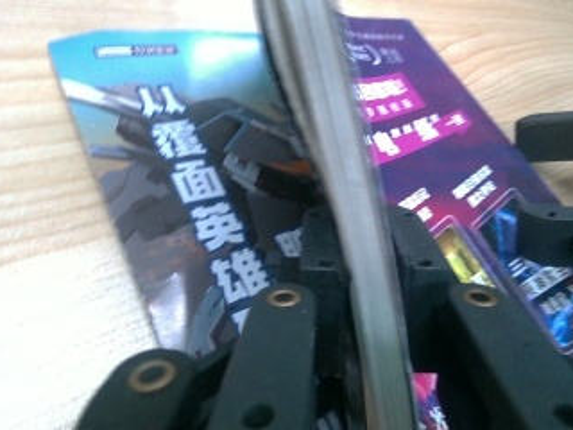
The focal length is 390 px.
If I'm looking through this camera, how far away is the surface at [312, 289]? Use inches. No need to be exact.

3 in.

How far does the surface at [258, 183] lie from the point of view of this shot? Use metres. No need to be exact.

0.12 m.

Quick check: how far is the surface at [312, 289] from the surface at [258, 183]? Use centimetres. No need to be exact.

5 cm.

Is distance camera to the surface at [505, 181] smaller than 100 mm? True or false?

False.

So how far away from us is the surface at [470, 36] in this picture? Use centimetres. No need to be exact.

26 cm.

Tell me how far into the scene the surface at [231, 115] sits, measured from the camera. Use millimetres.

135 mm.

